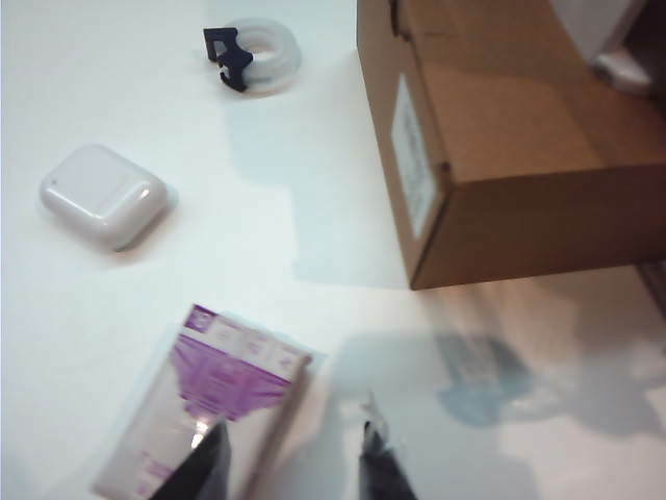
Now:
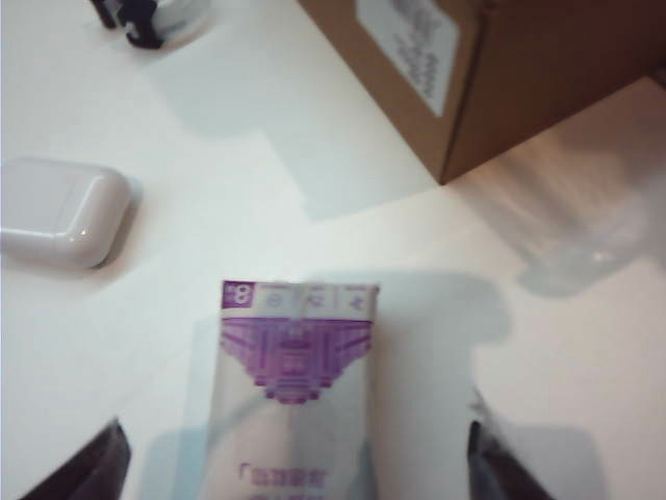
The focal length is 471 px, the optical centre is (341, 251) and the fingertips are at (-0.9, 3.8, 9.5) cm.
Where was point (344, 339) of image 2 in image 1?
[262, 388]
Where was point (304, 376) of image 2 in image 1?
[218, 405]
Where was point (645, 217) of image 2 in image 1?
[576, 384]
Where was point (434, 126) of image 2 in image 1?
[412, 245]
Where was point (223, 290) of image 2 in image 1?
[191, 311]
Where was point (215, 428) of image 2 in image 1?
[137, 418]
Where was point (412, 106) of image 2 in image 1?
[404, 221]
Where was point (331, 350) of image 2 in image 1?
[247, 393]
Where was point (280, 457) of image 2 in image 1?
[174, 460]
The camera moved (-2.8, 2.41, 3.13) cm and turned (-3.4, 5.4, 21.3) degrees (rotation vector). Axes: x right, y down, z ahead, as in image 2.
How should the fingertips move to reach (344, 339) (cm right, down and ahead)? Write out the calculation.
Match in image 1: (262, 388)
Lens distortion: small
Without the rotation = (262, 388) rotated by (3.4, -5.4, -21.3) degrees = (269, 388)
Disparity in x = 269 - 344 = -75 px
Pixels from centre = 269 - 341 = -72 px
Depth = (focal length * move right - pixels from centre * move ahead) / disparity = (471 * (-2.8) - (-72) * 3.13) / (-75) = (-1318.8 - (-225.36)) / (-75) = -1093.44 / (-75) = 14.6 cm
Right of the camera = (x - centre x) * depth / focal length = (344 - 341) * 14.6 / 471 = 0.1 cm
Down from the camera = (y - centre y) * depth / focal length = (339 - 251) * 14.6 / 471 = 2.7 cm
Offset = (right, down, depth) - fingertips = (0.1, 2.7, 14.6) - (-0.9, 3.8, 9.5) = (1.0, -1.1, 5.1) cm
Between the fingers? no
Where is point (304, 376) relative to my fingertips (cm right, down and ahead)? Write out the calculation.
Match in image 1: (218, 405)
Lens distortion: small
Without the rotation = (218, 405) rotated by (3.4, -5.4, -21.3) degrees = (234, 421)
Disparity in x = 234 - 304 = -70 px
Pixels from centre = 234 - 341 = -107 px
Depth = (focal length * move right - pixels from centre * move ahead) / disparity = (471 * (-2.8) - (-107) * 3.13) / (-70) = (-1318.8 - (-334.91)) / (-70) = -983.89 / (-70) = 14.1 cm
Right of the camera = (x - centre x) * depth / focal length = (304 - 341) * 14.1 / 471 = -1.1 cm
Down from the camera = (y - centre y) * depth / focal length = (376 - 251) * 14.1 / 471 = 3.7 cm
Offset = (right, down, depth) - fingertips = (-1.1, 3.7, 14.1) - (-0.9, 3.8, 9.5) = (-0.2, -0.1, 4.6) cm
Between the fingers? no
